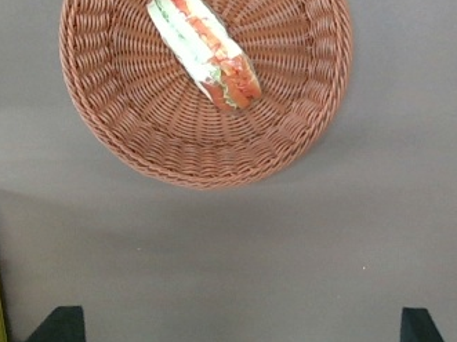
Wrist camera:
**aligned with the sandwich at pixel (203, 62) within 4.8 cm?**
no

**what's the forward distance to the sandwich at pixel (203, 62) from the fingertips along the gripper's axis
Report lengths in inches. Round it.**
about 15 in

